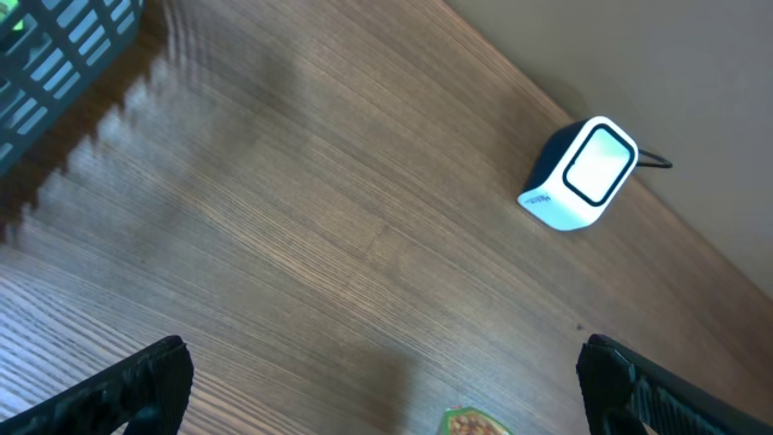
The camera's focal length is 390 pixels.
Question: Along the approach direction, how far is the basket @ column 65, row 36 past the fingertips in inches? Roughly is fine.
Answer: The basket: 9 in.

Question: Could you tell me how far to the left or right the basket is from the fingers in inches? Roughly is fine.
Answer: Best guess: 9 in left.

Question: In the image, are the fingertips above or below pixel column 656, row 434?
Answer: The fingertips appear above pixel column 656, row 434 in the image.

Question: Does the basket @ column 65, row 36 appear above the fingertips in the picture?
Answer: Yes.

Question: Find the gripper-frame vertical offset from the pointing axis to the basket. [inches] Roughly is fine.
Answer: 3 in up relative to the gripper axis.

